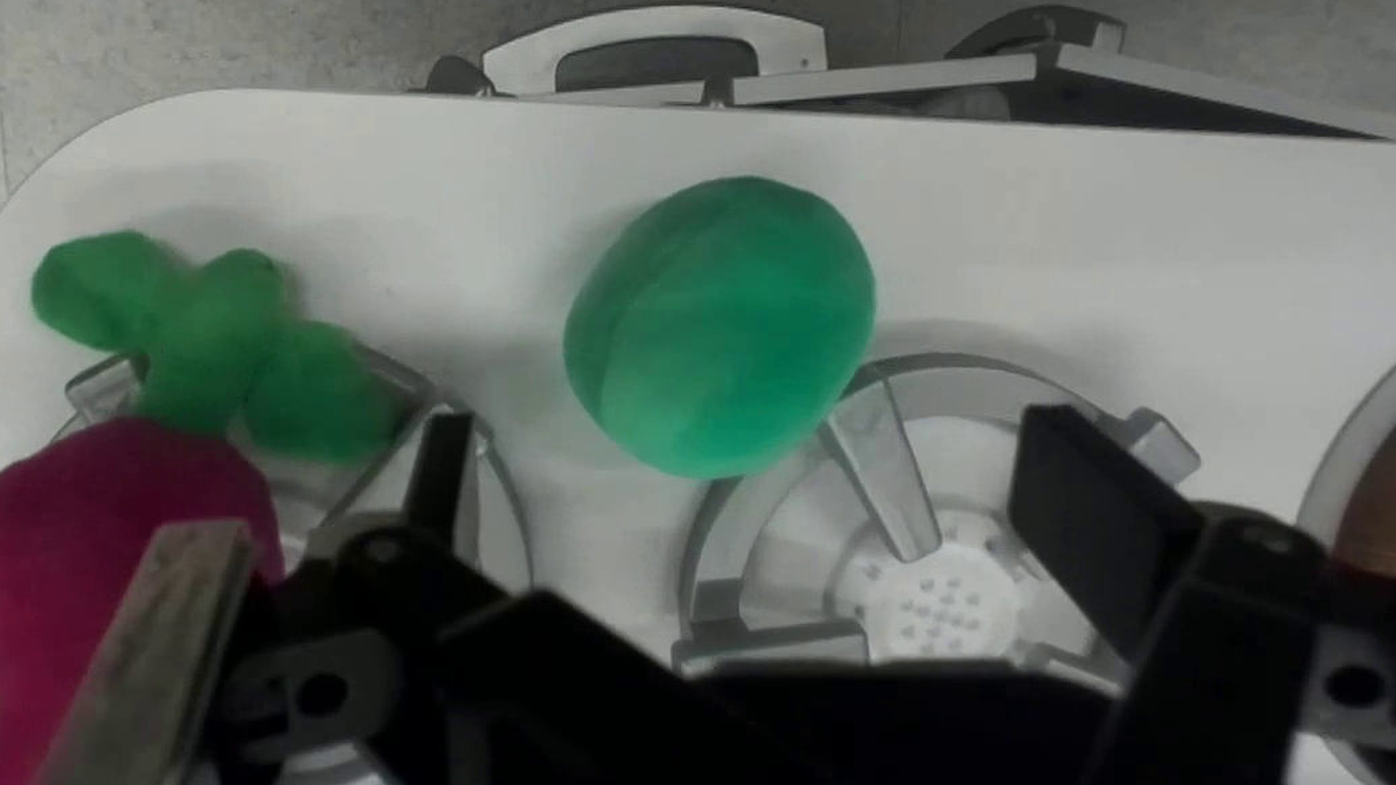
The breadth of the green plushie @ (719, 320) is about 6.1 centimetres.
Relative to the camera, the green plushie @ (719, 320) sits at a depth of 20.4 centimetres.
